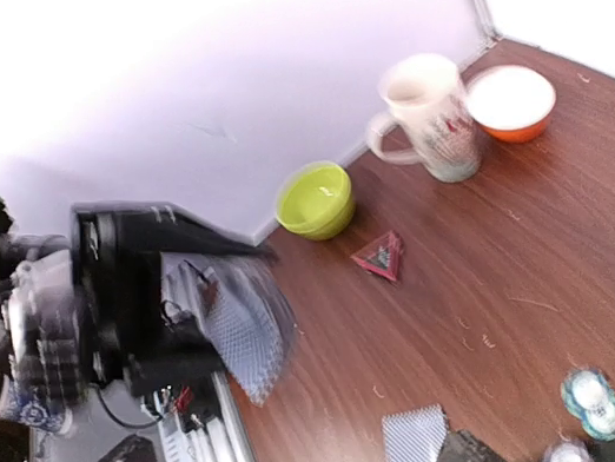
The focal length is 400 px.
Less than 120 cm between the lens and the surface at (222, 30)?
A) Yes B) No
A
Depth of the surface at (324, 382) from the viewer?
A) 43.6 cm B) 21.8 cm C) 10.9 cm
A
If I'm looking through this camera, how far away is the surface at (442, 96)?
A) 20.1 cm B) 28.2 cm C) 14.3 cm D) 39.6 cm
D
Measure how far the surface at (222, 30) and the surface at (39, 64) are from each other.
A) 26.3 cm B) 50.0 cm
A
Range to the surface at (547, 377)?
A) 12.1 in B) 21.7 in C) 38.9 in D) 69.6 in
A
